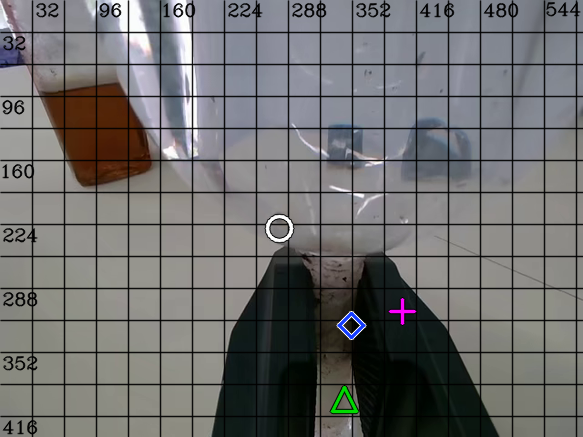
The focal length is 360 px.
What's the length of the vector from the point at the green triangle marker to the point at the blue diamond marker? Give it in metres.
The 3D distance between the point at the green triangle marker and the point at the blue diamond marker comes to 0.023m.
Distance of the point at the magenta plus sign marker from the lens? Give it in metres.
From where the picture was taken, the point at the magenta plus sign marker is about 0.065m away.
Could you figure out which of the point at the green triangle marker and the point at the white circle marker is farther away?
Of the point at the green triangle marker and the point at the white circle marker, the more distant from the viewpoint is the point at the green triangle marker.
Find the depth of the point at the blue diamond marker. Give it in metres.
The photo places the point at the blue diamond marker at a depth of 0.076m.
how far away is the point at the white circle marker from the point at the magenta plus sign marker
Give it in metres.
Going straight from the point at the magenta plus sign marker to the point at the white circle marker covers 0.027m.
